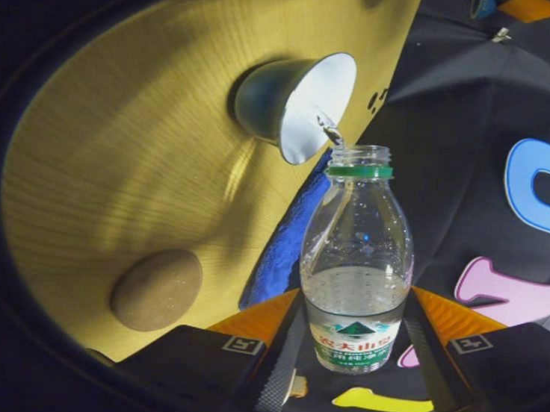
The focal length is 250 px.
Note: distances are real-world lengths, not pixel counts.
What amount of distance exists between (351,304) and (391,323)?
0.099 feet

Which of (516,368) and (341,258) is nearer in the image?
(516,368)

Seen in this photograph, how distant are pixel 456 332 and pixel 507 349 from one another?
0.090ft

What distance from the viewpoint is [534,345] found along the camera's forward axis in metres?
0.034

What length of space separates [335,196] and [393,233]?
0.113 feet

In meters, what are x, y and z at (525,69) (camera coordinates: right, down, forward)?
(0.652, -0.492, 0.313)

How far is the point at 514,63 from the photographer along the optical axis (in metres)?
0.332

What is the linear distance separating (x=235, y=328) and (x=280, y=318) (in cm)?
2.5

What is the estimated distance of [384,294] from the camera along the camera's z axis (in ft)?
0.339

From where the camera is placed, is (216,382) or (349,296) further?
(349,296)

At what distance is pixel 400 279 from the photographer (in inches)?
4.10

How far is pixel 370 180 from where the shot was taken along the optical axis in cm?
11.0

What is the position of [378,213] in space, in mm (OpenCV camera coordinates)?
(48, 4, 107)

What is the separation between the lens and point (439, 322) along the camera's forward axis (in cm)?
7.9

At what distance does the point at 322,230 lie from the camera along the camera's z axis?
11.7 centimetres

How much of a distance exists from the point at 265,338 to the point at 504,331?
0.326ft

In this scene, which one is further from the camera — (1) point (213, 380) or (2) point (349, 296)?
(2) point (349, 296)

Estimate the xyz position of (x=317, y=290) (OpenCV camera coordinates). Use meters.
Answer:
(0.020, 0.048, 0.117)

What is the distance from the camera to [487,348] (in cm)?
4.6

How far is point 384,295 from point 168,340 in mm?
103

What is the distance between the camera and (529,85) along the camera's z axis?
31.9cm
